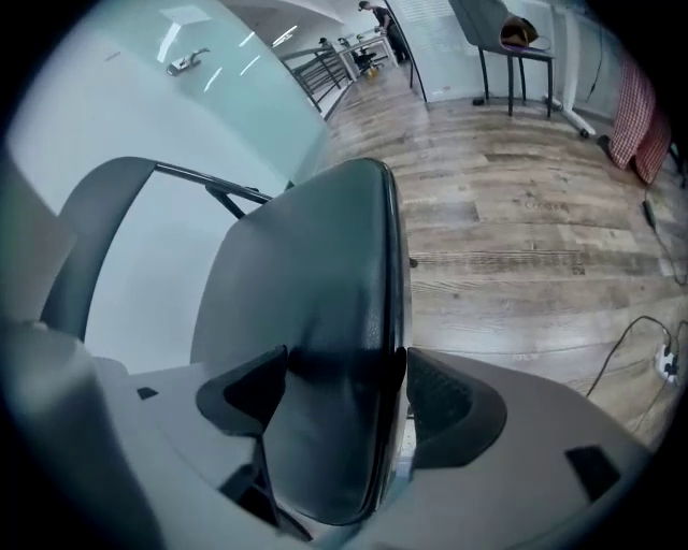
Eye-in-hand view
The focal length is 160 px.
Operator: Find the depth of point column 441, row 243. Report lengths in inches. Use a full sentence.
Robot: The estimated depth of point column 441, row 243 from the camera is 19.3 inches.
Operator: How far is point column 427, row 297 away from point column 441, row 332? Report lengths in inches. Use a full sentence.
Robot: The 3D distance between point column 427, row 297 and point column 441, row 332 comes to 4.4 inches.
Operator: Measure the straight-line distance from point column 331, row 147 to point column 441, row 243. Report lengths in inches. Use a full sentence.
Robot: Point column 331, row 147 and point column 441, row 243 sit about 46.5 inches from each other.
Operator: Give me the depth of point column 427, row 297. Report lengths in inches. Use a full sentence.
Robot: Along the camera's viewing axis, point column 427, row 297 is 18.0 inches out.
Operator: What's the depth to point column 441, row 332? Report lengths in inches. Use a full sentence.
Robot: Relative to the camera, point column 441, row 332 sits at a depth of 16.0 inches.
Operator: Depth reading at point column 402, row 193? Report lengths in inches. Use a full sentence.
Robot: Point column 402, row 193 lies at roughly 24.9 inches from the camera.
